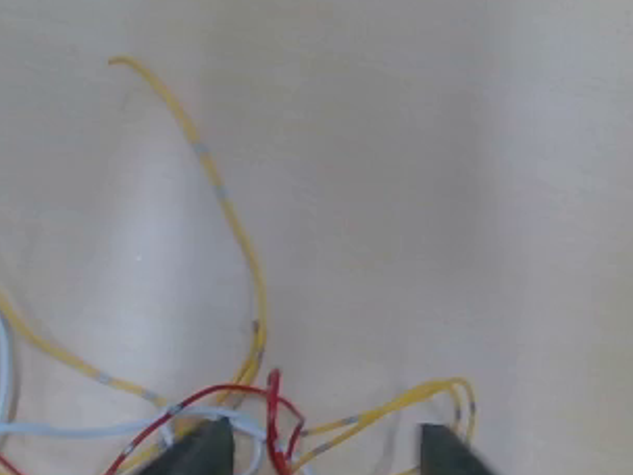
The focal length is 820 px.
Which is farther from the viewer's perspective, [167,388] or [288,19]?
[288,19]

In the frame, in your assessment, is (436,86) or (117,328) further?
(436,86)

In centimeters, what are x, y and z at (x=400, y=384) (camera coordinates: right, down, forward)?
(2.3, 4.1, 22.1)

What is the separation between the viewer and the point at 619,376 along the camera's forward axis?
0.752 ft

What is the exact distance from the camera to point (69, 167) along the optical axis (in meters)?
0.223

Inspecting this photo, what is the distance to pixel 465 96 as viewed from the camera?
0.241 meters

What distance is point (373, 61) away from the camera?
0.239m

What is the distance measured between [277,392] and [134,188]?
67 millimetres

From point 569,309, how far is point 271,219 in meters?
0.089

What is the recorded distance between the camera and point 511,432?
0.222 metres

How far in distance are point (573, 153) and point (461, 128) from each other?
3.5 centimetres

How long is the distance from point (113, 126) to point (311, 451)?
102mm

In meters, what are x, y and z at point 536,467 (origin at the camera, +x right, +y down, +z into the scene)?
(0.062, 0.065, 0.221)

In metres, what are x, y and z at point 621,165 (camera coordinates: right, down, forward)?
(0.091, -0.021, 0.243)

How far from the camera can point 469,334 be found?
22.6 centimetres

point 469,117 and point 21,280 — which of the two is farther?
point 469,117

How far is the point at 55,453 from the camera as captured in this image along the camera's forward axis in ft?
0.678

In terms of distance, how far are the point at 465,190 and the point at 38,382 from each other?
0.418 ft

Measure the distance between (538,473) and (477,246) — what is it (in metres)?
0.066

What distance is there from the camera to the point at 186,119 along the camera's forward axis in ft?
0.752

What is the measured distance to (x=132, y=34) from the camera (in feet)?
0.762
